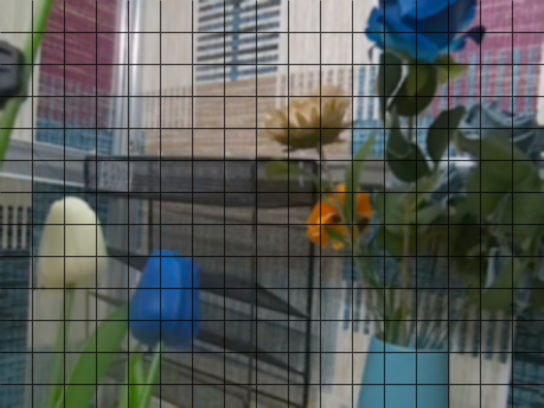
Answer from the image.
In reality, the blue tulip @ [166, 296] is 3.4 cm wide.
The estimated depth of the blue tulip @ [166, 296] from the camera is 26.8 cm.
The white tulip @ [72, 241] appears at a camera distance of 27.0 cm.
